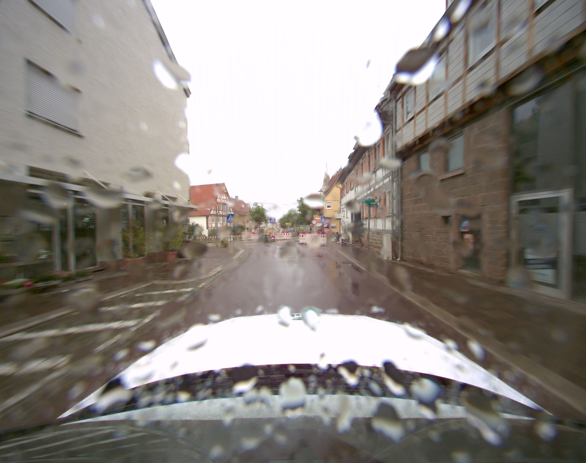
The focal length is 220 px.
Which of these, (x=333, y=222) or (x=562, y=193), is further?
(x=333, y=222)

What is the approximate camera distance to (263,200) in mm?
27757

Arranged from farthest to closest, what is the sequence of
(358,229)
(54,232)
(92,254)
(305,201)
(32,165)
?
(305,201) > (358,229) > (92,254) > (54,232) > (32,165)

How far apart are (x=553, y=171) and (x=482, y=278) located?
5468mm

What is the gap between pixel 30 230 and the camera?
5.32 metres

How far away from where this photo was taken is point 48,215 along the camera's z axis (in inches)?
238

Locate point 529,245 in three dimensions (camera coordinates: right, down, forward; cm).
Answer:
(513, 34, 484)

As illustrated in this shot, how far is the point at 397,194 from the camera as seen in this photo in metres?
9.93

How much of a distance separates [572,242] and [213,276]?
8.64 meters

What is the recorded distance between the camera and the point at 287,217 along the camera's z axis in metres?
56.9

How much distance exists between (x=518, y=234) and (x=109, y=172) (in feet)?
39.5

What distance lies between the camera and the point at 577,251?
402 cm

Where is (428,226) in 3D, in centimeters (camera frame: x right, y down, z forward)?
(481, -12, 804)

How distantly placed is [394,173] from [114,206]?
11.4 metres

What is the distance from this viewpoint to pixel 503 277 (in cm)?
535

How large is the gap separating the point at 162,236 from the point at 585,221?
13.0m

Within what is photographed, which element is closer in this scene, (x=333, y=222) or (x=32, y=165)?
(x=32, y=165)

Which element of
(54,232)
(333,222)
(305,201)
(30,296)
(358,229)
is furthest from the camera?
(305,201)

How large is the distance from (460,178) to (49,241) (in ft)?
40.5

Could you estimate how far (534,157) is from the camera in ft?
29.8

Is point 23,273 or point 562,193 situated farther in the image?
point 23,273

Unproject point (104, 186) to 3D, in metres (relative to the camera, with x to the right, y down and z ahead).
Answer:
(-6.70, -1.51, 7.64)

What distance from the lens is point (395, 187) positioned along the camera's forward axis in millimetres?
10174
